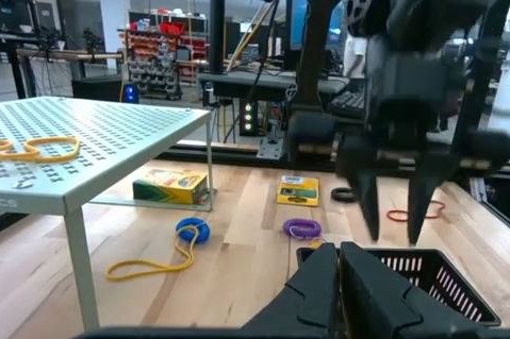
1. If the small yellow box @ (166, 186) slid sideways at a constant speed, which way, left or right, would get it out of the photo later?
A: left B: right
B
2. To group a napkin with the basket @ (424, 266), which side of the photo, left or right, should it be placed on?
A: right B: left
A
